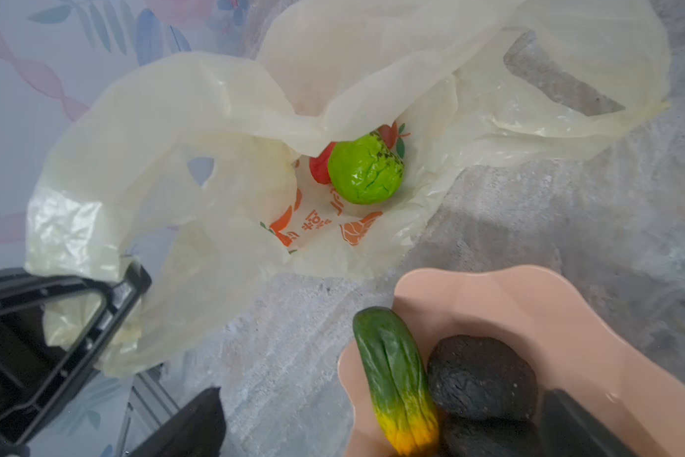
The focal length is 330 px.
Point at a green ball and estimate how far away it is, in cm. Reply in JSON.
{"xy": [366, 169], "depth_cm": 30.4}
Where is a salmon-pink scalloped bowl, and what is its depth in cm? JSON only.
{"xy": [521, 305], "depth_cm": 24.7}
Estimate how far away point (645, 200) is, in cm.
24.3
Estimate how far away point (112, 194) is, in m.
0.138
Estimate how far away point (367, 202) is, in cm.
32.8
